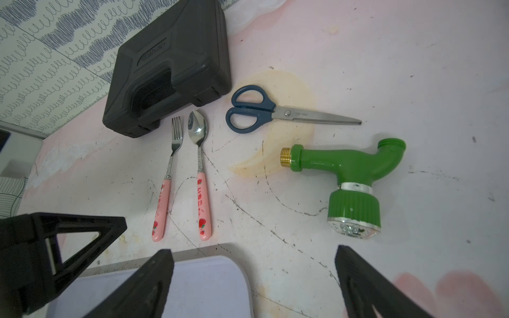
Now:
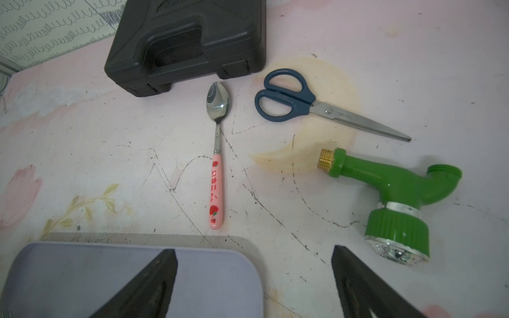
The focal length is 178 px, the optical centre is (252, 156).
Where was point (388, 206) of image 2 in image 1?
[342, 187]
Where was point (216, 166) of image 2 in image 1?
[201, 183]
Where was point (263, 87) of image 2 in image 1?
[232, 106]
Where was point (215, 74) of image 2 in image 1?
[191, 104]
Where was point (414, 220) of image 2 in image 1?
[360, 195]
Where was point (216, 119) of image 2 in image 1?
[198, 142]
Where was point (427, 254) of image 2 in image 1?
[378, 225]
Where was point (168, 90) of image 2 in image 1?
[157, 126]
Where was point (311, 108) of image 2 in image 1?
[273, 114]
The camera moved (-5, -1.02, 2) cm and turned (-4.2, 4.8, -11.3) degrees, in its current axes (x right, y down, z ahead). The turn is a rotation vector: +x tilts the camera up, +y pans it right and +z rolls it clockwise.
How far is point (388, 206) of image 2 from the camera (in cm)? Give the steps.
Match in image 1: (342, 187)
Lens distortion: small
Without the rotation = (342, 187) rotated by (4.2, -4.8, 11.3) degrees = (317, 188)
Disparity in x = 317 - 388 = -71 px
Pixels from centre = 317 - 252 = 65 px
Depth = (focal length * move right - pixels from centre * move ahead) / disparity = (178 * (-5) - 65 * 2) / (-71) = (-890 - 130) / (-71) = -1020 / (-71) = 14.4 cm
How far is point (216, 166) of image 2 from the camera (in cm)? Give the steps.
Match in image 1: (201, 183)
Lens distortion: small
Without the rotation = (201, 183) rotated by (4.2, -4.8, 11.3) degrees = (182, 158)
Disparity in x = 182 - 216 = -34 px
Pixels from centre = 182 - 252 = -70 px
Depth = (focal length * move right - pixels from centre * move ahead) / disparity = (178 * (-5) - (-70) * 2) / (-34) = (-890 - (-140)) / (-34) = -750 / (-34) = 22.1 cm
